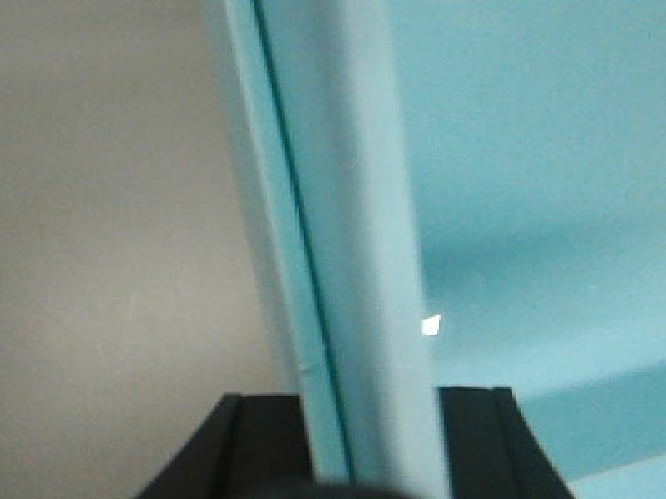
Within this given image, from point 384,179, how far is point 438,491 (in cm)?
2.9

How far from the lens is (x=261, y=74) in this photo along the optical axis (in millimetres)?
93

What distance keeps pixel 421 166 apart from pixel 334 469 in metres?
0.138

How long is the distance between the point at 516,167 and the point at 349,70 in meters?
0.147

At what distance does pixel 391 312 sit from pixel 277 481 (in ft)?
0.088

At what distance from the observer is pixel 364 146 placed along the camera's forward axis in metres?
0.069

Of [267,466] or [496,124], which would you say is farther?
[496,124]

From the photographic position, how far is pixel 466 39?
190 mm

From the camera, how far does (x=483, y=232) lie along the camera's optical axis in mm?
218

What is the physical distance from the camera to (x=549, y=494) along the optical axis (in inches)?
3.34

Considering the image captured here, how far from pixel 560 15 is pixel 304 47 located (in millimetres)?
132

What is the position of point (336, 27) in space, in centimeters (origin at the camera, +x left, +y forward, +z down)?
(0.0, 6.6, -1.8)

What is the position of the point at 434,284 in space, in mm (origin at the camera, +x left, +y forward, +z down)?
(-28, 227, 10)

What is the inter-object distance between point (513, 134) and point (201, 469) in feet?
0.450

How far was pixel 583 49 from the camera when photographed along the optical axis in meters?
0.191

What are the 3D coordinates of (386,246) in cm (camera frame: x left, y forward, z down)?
(-0.5, 7.2, 0.0)

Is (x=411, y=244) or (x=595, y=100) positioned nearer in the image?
(x=411, y=244)

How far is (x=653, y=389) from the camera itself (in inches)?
8.74

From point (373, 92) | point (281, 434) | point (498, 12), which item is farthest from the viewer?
point (498, 12)

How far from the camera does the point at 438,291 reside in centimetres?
22.6

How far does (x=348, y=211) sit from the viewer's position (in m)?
0.074

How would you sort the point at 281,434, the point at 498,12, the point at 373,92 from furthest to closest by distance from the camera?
the point at 498,12, the point at 281,434, the point at 373,92
